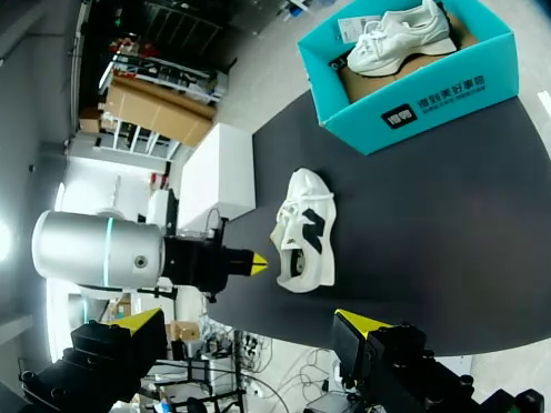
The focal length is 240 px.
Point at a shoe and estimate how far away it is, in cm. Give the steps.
Location: (307, 212)
Edge pixels: (274, 230), (330, 231)
Size in the image = sqrt((330 - 274)^2 + (231 - 230)^2) = 56 px
Actual size: about 12.6 cm
Distance = focal length * actual size / size in the image = 240 * 12.6 / 56 = 54.0 cm
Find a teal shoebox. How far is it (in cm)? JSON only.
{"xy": [373, 118], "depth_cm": 32.2}
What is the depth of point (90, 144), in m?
4.053
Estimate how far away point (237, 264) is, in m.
0.408
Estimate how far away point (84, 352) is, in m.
0.061
